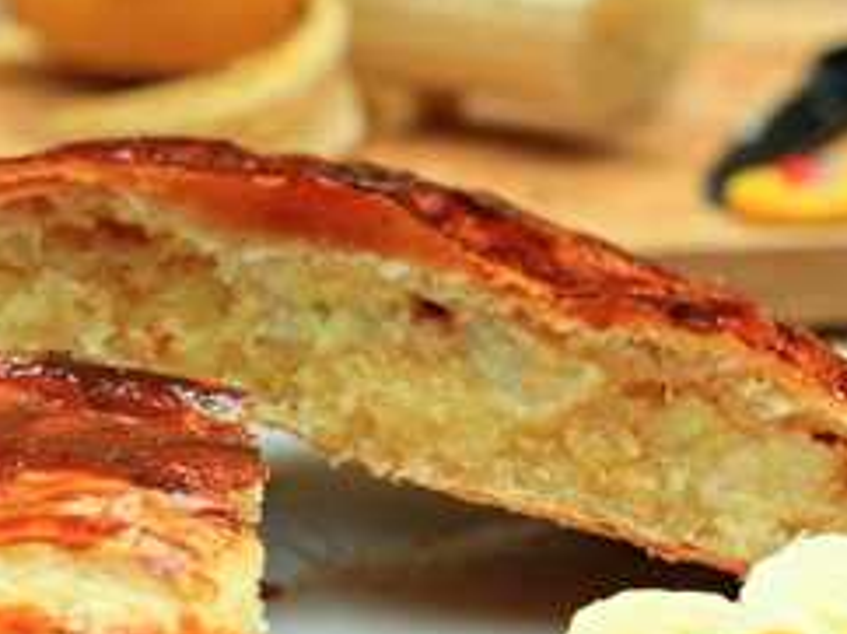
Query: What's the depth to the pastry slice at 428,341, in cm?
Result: Approximately 63.1 cm.
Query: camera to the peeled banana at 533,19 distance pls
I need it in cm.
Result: The camera is 97.9 cm from the peeled banana at 533,19.
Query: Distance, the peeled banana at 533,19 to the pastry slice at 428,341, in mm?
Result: Straight line: 354 mm.
